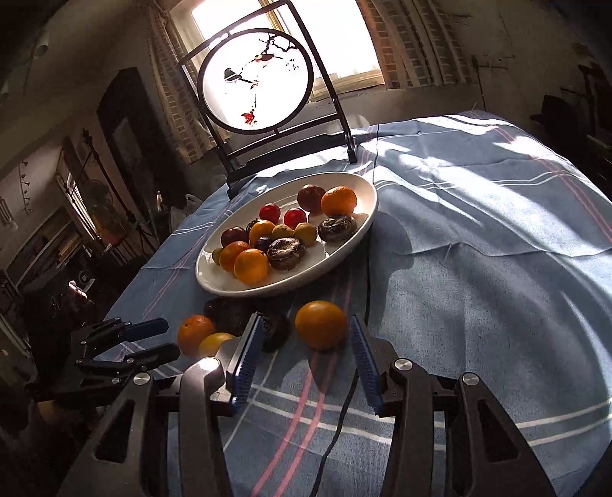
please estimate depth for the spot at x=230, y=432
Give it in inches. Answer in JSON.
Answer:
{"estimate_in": 5.3}
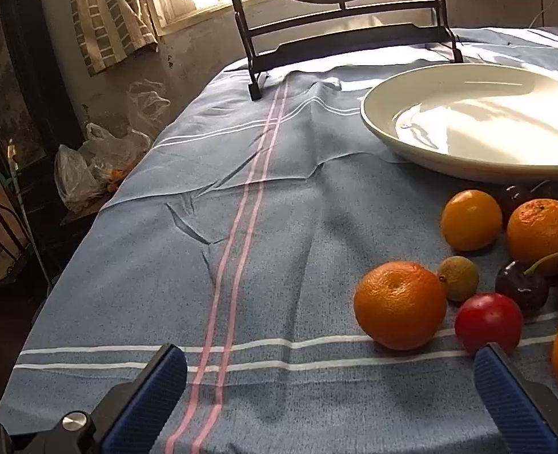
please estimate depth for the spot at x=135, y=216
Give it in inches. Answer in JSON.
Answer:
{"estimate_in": 12.8}
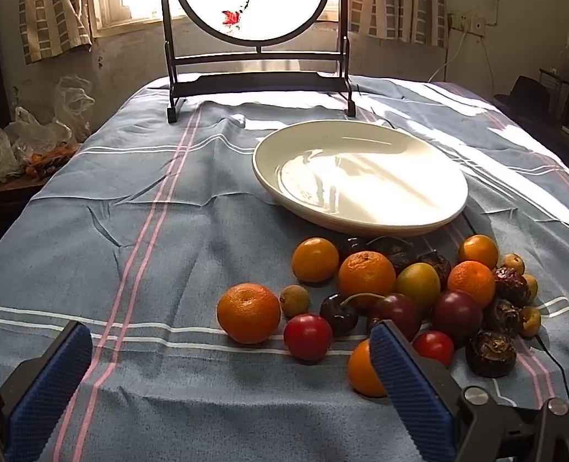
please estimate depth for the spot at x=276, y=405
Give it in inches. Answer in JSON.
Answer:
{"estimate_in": 6.9}
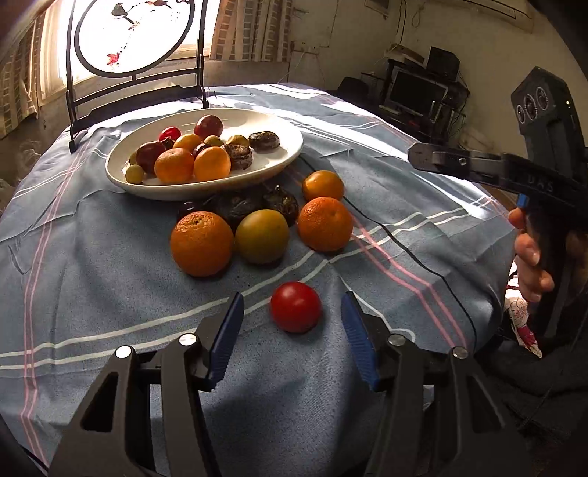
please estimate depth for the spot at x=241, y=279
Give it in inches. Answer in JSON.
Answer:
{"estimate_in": 6.1}
